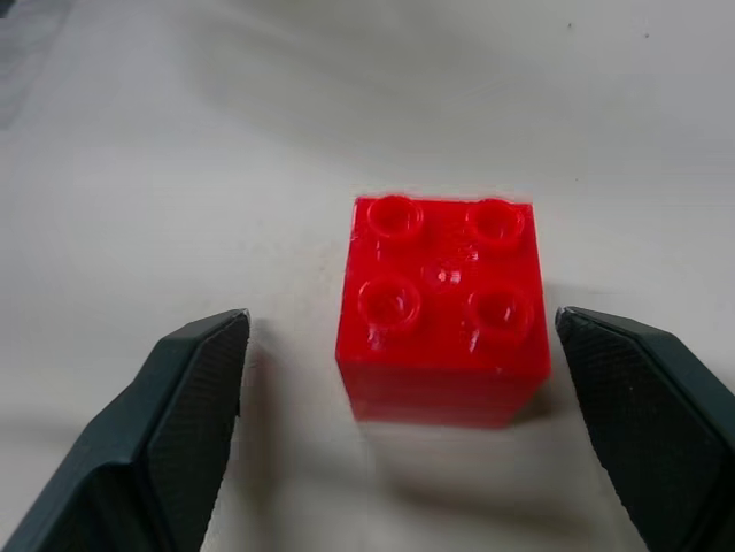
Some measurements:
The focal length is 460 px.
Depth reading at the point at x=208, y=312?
11.2 centimetres

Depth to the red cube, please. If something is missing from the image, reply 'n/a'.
7.6 centimetres

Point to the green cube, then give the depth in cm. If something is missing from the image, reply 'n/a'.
n/a

